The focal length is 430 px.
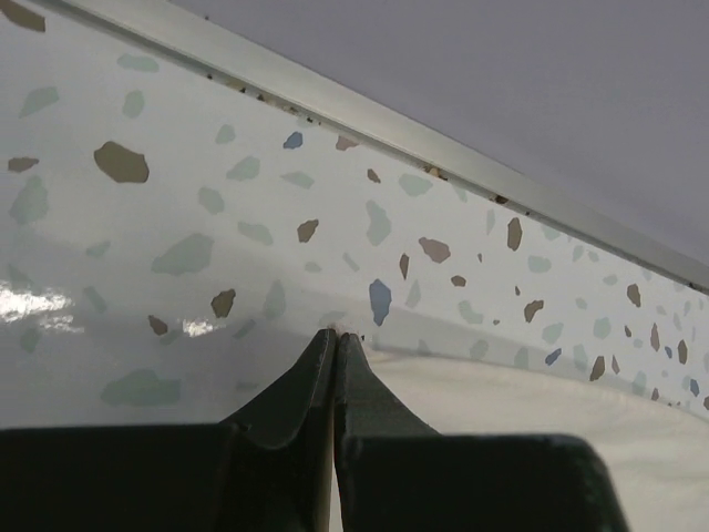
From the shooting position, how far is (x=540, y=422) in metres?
0.254

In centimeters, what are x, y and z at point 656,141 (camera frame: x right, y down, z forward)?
(15.2, -6.6, 22.1)

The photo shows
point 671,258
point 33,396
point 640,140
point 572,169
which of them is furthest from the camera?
point 671,258

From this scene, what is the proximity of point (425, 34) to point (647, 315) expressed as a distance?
27.1 cm

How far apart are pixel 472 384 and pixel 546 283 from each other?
85mm

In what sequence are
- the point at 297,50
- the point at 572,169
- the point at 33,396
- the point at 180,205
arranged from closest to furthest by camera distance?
the point at 33,396, the point at 180,205, the point at 297,50, the point at 572,169

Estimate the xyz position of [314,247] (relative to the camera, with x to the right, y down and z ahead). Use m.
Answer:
(-0.022, -0.010, 0.196)

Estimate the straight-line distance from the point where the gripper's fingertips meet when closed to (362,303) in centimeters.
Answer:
5.8

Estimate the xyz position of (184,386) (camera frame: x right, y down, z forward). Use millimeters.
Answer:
(-68, 45, 165)

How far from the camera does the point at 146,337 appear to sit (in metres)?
0.160

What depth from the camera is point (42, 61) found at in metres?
0.152

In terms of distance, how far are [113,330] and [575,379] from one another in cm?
26.0

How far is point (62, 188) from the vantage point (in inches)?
5.96

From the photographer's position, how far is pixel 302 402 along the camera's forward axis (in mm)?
85

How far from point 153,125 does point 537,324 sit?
9.02 inches

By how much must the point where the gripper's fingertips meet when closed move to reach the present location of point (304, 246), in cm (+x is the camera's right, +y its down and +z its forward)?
(-1.8, -3.5, 4.5)

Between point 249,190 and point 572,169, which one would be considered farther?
point 572,169

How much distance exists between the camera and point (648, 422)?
0.302 m

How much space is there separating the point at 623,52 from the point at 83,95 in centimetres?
20.7

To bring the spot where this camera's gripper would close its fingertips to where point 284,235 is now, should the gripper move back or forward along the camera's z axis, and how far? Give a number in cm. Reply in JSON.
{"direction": "forward", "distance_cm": 4.1}

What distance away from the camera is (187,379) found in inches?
6.53

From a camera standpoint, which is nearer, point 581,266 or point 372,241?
point 372,241

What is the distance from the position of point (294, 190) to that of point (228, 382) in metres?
0.087

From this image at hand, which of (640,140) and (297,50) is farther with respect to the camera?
(640,140)

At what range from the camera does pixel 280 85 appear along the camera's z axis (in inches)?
7.69

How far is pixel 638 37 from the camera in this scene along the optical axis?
160 mm

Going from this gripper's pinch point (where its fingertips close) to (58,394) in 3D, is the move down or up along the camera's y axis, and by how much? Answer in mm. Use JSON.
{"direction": "down", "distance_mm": 18}
